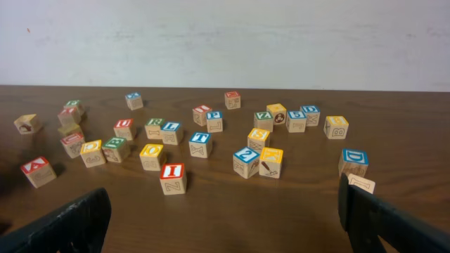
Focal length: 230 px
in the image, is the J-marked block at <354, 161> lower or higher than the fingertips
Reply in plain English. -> The J-marked block at <354, 161> is higher in the image.
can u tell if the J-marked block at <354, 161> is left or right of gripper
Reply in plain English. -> The answer is right.
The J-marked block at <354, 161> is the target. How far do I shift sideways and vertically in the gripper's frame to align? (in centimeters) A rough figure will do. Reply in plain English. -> It's 18 centimeters to the right and 10 centimeters down in the gripper's frame.
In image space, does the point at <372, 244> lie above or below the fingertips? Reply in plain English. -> The point at <372, 244> appears below the fingertips in the 2D image.
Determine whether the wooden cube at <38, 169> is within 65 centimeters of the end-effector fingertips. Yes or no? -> Yes
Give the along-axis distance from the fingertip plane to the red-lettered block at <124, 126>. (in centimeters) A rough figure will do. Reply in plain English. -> Still 30 centimeters.
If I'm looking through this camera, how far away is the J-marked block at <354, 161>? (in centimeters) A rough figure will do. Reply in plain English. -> Estimated at 31 centimeters.
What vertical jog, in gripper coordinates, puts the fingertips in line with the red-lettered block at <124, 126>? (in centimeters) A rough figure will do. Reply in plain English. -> Move the gripper 10 centimeters down.
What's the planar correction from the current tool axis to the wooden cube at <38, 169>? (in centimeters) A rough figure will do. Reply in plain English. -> The alignment correction needed for the wooden cube at <38, 169> in gripper coordinates is 27 centimeters to the left and 12 centimeters down.
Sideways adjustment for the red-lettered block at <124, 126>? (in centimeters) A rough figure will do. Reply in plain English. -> Best guess: 18 centimeters to the left.
